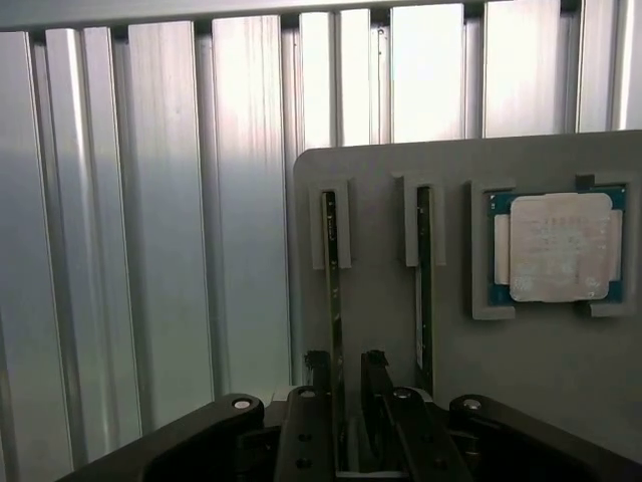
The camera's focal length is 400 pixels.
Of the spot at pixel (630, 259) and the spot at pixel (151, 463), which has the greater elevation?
the spot at pixel (151, 463)

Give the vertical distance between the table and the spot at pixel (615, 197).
roughly 24mm

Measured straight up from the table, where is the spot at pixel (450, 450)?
roughly 108mm

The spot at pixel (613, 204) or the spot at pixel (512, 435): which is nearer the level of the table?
the spot at pixel (613, 204)

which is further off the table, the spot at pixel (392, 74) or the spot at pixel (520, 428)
the spot at pixel (520, 428)

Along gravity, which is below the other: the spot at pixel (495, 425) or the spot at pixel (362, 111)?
the spot at pixel (362, 111)

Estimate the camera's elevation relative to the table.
roughly 185mm

